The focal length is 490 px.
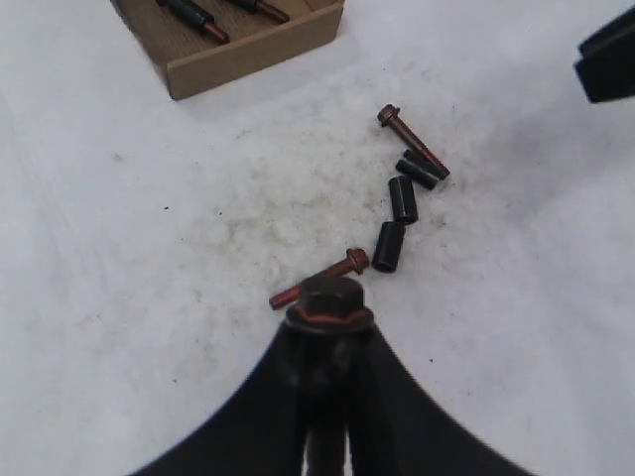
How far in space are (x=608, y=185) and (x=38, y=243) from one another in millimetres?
434

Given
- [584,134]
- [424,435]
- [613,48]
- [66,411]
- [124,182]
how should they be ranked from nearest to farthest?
[424,435] < [613,48] < [66,411] < [124,182] < [584,134]

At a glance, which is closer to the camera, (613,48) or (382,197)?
(613,48)

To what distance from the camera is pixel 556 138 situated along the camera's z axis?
0.419 meters

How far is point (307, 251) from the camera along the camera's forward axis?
350mm

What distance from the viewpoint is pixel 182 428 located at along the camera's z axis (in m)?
0.295

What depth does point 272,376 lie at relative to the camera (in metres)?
0.087

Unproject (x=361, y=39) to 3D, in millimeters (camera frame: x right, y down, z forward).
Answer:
(38, -157, 434)

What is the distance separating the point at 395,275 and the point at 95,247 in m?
0.207

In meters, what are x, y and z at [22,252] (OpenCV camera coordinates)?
(-0.194, 0.023, 0.324)

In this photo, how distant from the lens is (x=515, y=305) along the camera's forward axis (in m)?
0.355

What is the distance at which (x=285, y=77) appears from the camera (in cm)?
40.7

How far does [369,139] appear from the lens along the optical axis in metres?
0.395

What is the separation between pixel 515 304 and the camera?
356mm

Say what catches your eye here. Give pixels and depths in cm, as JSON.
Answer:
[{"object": "held bolt", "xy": [329, 304], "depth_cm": 10.5}]

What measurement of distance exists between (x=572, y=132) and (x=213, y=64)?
305 mm

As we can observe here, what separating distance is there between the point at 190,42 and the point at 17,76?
0.432ft

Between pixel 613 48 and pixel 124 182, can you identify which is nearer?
pixel 613 48
